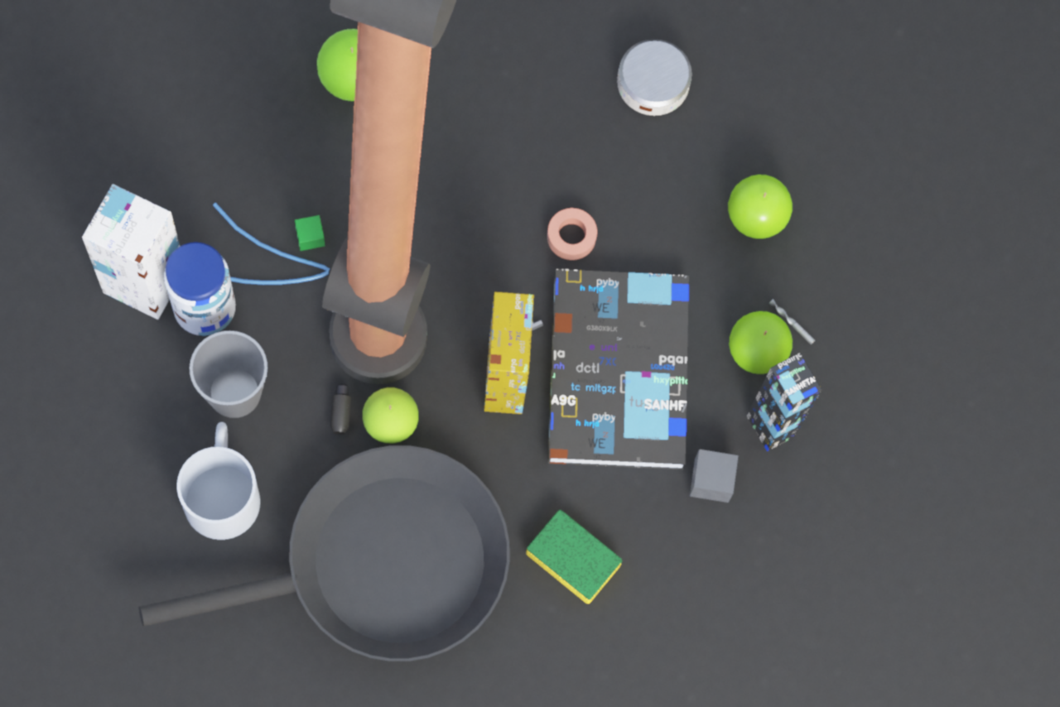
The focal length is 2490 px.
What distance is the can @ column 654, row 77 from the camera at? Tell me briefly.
Depth: 9.5ft.
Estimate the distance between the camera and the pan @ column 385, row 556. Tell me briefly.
Depth: 9.0ft.
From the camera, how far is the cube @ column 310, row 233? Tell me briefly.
Roughly 9.3ft.
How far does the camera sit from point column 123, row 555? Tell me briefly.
Roughly 9.0ft from the viewpoint.
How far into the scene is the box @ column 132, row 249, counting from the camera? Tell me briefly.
I'd estimate 8.7ft.
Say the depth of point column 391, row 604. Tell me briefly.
Roughly 9.0ft.
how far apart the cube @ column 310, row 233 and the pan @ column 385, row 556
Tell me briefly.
Somewhere around 1.2ft.
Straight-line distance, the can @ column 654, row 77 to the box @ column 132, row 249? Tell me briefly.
Looks like 2.2ft.
